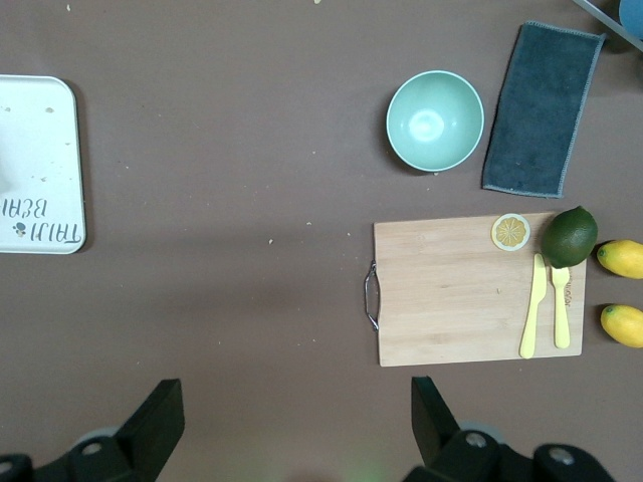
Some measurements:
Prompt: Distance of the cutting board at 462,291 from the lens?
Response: The cutting board at 462,291 sits 60.8 centimetres from the camera.

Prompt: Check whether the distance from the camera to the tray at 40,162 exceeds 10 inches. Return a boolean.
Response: True

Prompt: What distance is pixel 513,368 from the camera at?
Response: The camera is separated from pixel 513,368 by 64.0 centimetres.

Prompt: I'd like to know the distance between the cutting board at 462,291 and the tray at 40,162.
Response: The cutting board at 462,291 and the tray at 40,162 are 68.3 centimetres apart.

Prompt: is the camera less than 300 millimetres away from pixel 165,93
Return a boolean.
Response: False

